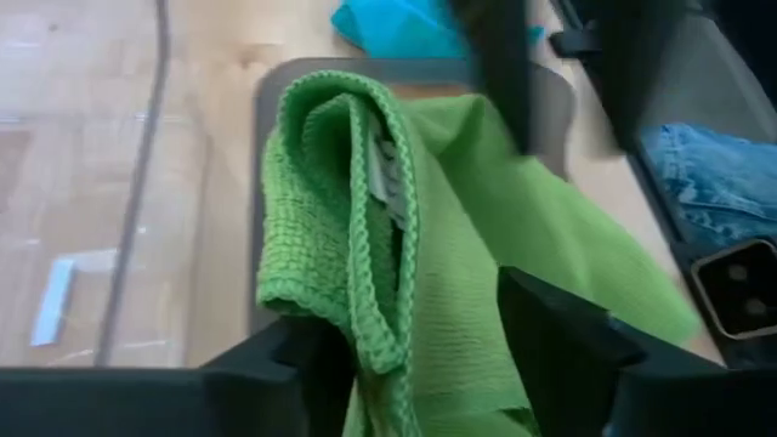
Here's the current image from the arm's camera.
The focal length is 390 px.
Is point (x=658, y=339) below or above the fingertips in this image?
Point (x=658, y=339) appears below the fingertips in the image.
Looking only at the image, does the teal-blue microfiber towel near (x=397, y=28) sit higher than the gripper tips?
Yes.
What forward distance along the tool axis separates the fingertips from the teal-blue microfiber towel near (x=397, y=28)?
Estimated 7.1 inches.
